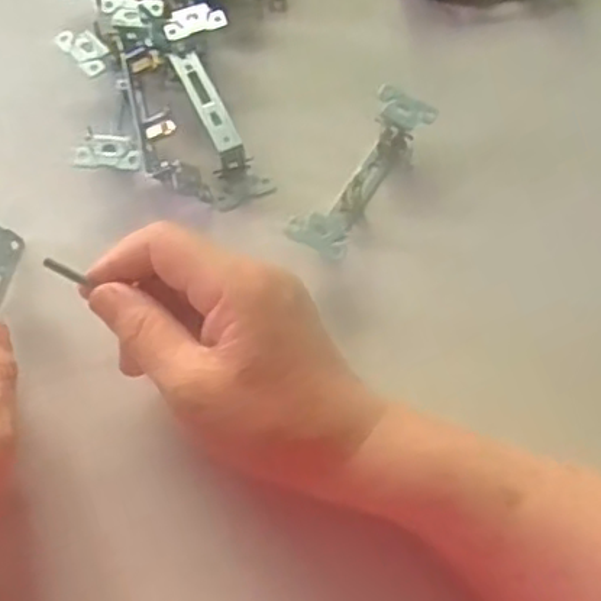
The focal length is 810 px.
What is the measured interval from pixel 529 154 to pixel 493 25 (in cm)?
9.0

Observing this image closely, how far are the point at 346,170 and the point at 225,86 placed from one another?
87mm

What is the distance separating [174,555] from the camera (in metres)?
0.359

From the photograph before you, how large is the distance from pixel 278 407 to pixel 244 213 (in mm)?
143

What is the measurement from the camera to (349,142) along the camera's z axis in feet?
1.450

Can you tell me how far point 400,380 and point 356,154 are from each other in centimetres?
12.5

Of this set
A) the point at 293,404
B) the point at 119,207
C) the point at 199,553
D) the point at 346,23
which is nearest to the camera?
the point at 293,404

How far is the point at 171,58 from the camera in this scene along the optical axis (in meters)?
0.432

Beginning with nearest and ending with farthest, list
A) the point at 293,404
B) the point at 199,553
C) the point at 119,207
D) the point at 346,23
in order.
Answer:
1. the point at 293,404
2. the point at 199,553
3. the point at 119,207
4. the point at 346,23

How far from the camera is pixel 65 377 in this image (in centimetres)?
39.7

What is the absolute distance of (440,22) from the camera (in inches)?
18.84

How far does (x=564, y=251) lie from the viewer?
1.464 feet

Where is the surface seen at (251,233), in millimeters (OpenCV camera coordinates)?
(-26, -35, 423)

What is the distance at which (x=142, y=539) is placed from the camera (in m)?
0.362

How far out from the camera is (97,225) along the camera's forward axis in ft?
1.375

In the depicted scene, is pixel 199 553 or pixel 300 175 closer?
pixel 199 553

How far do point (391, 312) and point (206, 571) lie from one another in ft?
0.505

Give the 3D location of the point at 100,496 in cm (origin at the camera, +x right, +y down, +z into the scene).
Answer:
(-9.1, 8.8, 37.1)

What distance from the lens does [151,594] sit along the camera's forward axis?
1.162 ft

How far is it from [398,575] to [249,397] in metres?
0.109

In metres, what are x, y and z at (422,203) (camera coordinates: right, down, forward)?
(0.065, -0.052, 0.435)

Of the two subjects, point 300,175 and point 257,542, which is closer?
point 257,542
